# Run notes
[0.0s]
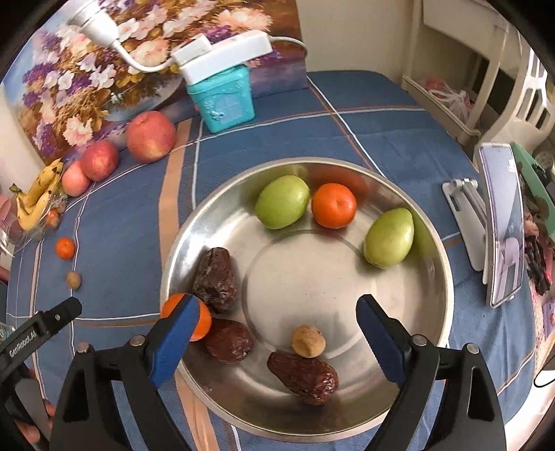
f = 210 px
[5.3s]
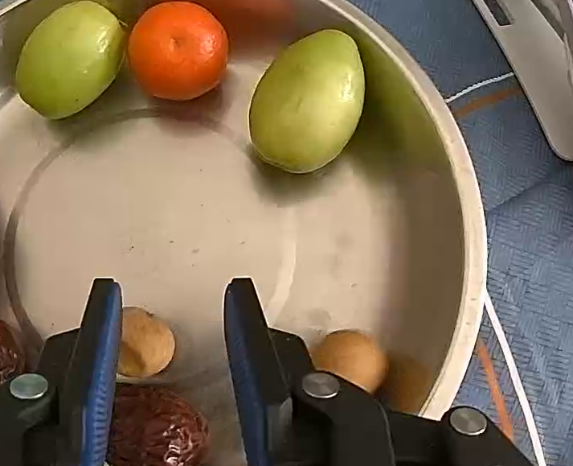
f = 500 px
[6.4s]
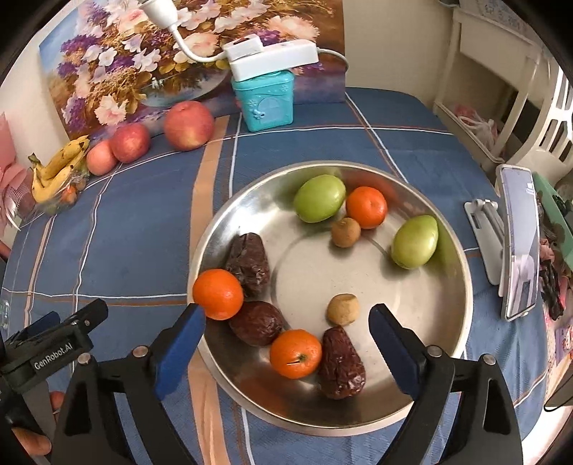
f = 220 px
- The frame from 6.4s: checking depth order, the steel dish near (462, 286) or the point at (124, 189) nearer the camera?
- the steel dish near (462, 286)
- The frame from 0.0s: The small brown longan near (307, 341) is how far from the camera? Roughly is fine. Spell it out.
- five inches
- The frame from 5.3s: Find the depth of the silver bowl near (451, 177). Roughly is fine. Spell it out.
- six inches
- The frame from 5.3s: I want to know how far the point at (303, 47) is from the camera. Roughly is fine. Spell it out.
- six inches
